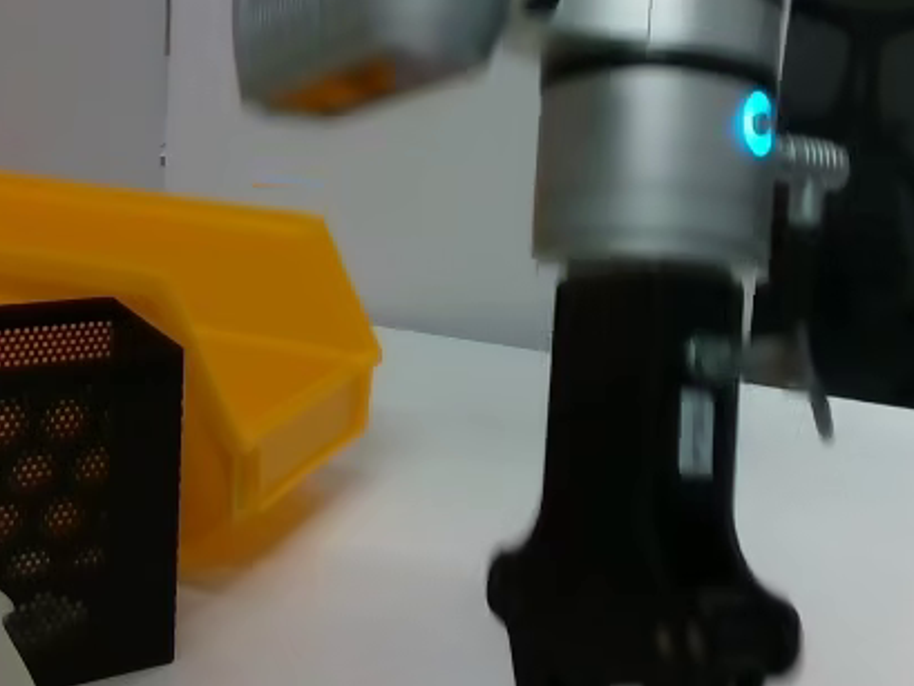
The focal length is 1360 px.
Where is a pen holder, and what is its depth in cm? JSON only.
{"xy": [56, 436], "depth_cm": 41.5}
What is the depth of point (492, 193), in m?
0.89
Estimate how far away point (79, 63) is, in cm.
81.2
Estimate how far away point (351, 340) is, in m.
0.61
